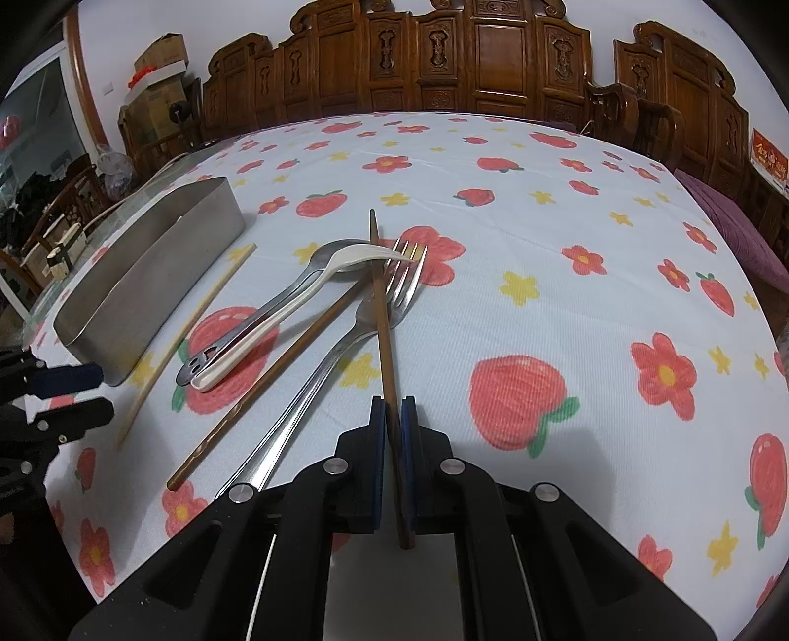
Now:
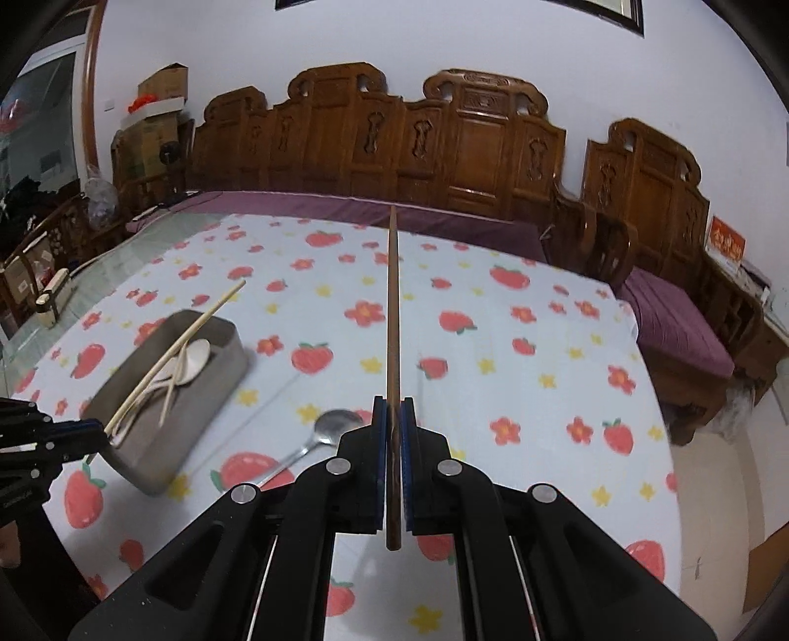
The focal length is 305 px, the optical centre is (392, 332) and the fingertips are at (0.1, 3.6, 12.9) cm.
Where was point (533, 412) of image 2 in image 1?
[612, 246]
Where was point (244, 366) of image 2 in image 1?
[240, 227]
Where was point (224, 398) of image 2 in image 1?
[212, 261]
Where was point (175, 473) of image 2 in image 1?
[142, 353]
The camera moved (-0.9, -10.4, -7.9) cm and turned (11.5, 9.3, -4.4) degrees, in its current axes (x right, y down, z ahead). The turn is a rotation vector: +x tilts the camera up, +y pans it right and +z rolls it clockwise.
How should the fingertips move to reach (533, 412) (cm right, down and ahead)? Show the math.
In image 1: (612, 246)
Lens distortion: too large to triangulate
Estimated depth ≈ 30.4 cm
Right of the camera ≈ 15.6 cm
Down from the camera ≈ 8.9 cm
Offset = (right, down, depth) - fingertips = (15.6, 8.9, 30.4) - (0.1, 3.6, 12.9) = (15.5, 5.3, 17.5) cm
If I closed now, would that point be between the fingertips? no
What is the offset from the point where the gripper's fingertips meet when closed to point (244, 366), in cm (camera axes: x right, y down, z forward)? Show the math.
In image 1: (240, 227)
Lens distortion: too large to triangulate
Estimated depth ≈ 31.8 cm
Right of the camera ≈ -17.0 cm
Down from the camera ≈ 3.8 cm
Offset = (right, down, depth) - fingertips = (-17.0, 3.8, 31.8) - (0.1, 3.6, 12.9) = (-17.1, 0.2, 18.9) cm
If I closed now, would that point be between the fingertips? no
